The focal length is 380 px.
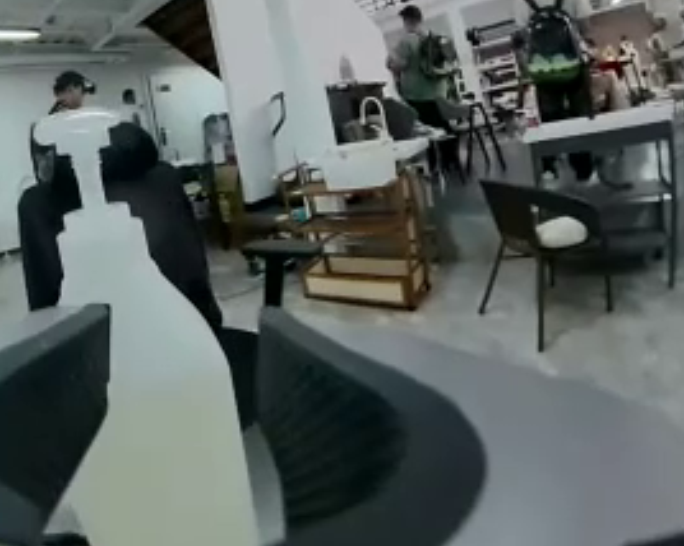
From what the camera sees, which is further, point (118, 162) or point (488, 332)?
point (488, 332)

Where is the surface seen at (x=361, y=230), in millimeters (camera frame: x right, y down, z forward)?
(106, -222, 2204)

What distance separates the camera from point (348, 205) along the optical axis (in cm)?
300.9

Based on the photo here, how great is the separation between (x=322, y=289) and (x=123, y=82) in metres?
4.368

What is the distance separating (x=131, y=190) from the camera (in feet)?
3.241

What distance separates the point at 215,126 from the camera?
4399mm

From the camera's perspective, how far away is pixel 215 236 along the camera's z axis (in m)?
3.914

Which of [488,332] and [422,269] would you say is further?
[422,269]

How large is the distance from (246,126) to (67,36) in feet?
9.427

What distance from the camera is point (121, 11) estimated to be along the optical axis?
120.28 inches

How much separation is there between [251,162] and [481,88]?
450.4 cm

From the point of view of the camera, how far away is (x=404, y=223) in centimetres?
213.1

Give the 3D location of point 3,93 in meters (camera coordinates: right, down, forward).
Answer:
(-3.984, -1.930, 3.052)

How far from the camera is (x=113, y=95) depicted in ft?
14.095

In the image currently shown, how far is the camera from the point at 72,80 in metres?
1.850

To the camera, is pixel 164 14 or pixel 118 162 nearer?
pixel 118 162

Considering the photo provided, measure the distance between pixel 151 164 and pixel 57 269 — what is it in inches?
17.68

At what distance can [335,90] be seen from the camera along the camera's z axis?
3.203 metres

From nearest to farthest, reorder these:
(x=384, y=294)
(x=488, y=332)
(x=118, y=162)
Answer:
(x=118, y=162), (x=488, y=332), (x=384, y=294)

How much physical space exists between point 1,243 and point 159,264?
441.4 cm

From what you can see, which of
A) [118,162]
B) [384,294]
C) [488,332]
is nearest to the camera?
[118,162]

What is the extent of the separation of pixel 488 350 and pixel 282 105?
263.7 centimetres

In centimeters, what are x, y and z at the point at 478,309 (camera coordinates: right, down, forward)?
(67.9, 20.0, 212.3)
